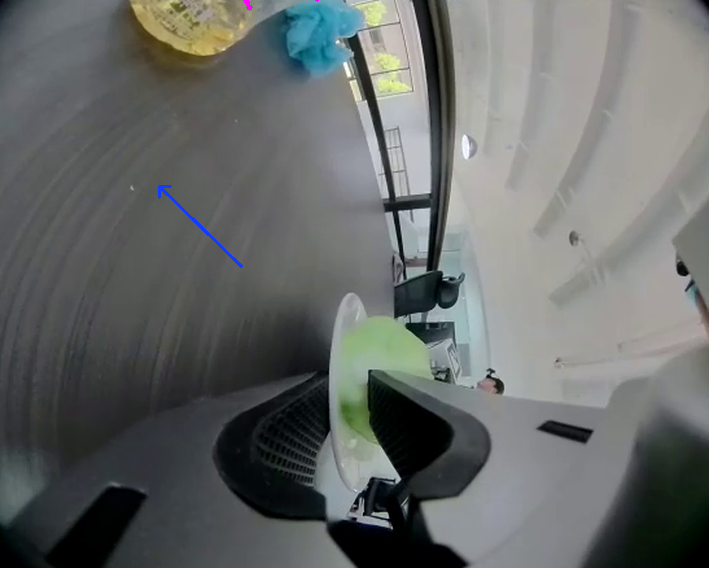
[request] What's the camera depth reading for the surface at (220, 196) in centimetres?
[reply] 6.8 cm
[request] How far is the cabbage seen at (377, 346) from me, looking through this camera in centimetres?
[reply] 12.6 cm
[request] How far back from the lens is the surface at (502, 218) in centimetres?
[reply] 330.6 cm
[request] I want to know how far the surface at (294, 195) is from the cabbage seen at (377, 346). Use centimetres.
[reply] 11.9 cm
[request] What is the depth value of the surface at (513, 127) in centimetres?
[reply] 239.2 cm
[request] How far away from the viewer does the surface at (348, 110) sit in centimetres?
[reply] 30.9 cm
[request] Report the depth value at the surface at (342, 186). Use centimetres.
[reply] 23.7 cm
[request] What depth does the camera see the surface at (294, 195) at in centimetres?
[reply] 12.6 cm
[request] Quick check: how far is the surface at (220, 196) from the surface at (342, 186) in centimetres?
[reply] 19.7 cm
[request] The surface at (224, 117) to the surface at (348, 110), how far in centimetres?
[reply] 36.5 cm
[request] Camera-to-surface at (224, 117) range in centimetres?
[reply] 6.4 cm
